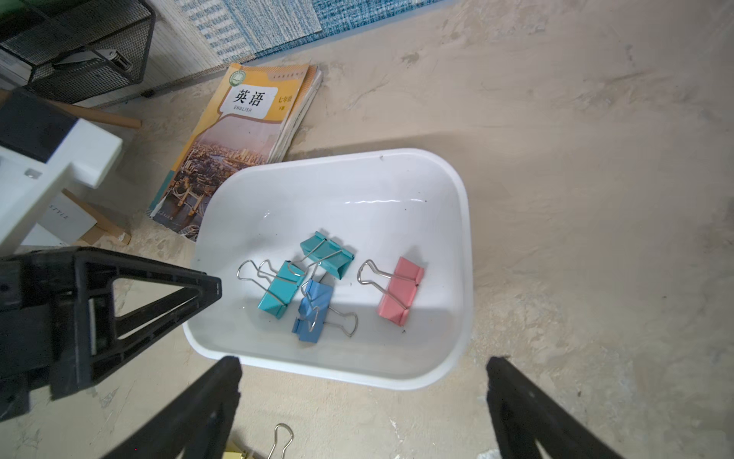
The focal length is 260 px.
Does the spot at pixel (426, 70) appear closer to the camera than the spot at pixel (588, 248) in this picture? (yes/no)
No.
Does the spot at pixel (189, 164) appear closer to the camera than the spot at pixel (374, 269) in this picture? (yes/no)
No.
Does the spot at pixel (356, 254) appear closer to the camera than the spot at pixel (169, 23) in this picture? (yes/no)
Yes.
